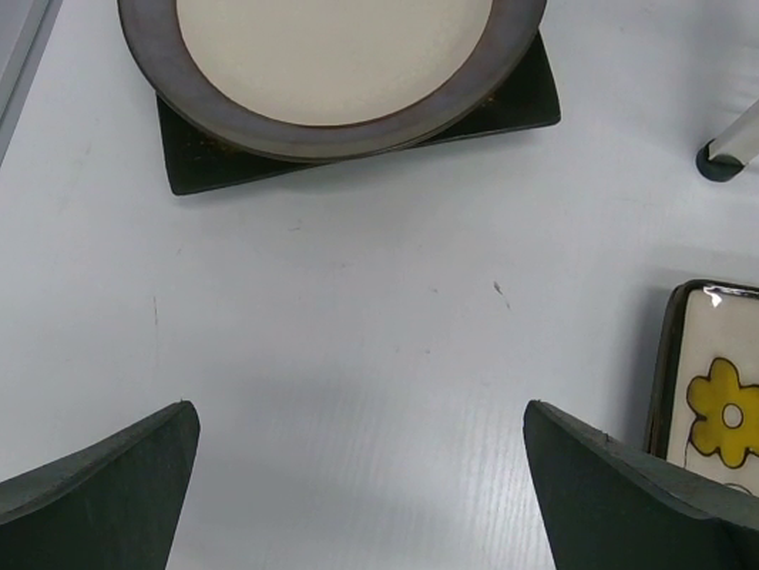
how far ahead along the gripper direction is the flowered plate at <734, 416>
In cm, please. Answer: 5.8 cm
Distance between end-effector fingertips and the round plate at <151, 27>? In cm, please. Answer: 25.5 cm
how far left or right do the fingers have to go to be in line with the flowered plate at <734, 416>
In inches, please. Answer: Right: 6.8 in
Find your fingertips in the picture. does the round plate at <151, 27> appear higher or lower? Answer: Higher
